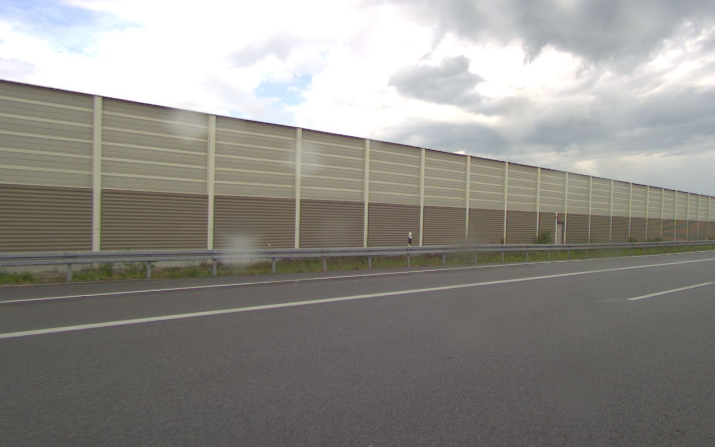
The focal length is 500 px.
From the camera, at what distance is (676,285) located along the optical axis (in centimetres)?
1308

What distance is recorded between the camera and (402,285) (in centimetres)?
1266

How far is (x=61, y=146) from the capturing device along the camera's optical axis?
16319 mm

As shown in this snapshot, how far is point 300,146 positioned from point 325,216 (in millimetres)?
3218

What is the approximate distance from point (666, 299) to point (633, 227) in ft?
129

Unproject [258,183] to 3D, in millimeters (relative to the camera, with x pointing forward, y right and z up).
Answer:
(20902, -4103, 1600)

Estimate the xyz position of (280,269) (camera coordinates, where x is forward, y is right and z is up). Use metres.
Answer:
(18.37, -2.81, -1.62)

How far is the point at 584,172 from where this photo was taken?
129ft

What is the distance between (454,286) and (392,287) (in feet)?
5.31

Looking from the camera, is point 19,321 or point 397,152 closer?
point 19,321

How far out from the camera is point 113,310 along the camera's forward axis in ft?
28.8

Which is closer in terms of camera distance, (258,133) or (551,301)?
(551,301)

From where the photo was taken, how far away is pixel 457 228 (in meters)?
29.1

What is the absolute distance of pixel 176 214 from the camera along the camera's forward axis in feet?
60.9

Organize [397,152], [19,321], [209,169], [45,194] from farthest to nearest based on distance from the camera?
1. [397,152]
2. [209,169]
3. [45,194]
4. [19,321]

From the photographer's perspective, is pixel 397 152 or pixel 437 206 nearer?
pixel 397 152

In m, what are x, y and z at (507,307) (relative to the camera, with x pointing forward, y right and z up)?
(9.37, 2.80, -1.51)

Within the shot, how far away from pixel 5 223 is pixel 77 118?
152 inches

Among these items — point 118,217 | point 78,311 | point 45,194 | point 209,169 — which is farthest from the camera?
point 209,169

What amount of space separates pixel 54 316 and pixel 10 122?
10251mm

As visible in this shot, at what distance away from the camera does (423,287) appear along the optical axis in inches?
490

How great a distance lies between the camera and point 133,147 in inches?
698

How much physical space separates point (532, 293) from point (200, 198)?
12813mm
